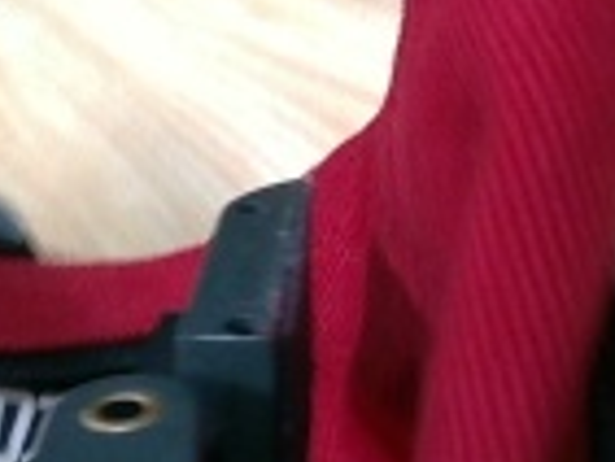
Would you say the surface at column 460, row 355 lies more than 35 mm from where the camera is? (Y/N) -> Y
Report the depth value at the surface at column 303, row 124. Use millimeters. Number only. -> 326
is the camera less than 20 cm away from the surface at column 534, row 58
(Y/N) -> Y
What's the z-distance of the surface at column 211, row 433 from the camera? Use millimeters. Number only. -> 76
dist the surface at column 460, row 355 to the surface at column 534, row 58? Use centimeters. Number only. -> 2.4
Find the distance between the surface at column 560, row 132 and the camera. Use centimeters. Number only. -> 7.3
